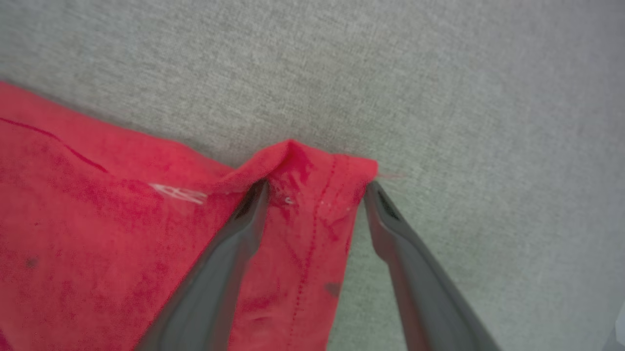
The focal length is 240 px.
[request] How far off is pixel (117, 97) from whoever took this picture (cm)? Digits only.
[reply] 8.5
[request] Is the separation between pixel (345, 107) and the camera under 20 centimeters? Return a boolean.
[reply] true
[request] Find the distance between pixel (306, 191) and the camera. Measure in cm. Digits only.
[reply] 9.7
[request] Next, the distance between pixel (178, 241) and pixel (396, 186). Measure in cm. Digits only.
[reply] 9.4
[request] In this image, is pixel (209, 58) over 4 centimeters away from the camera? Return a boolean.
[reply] true
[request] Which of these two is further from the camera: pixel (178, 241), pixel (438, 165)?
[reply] pixel (438, 165)
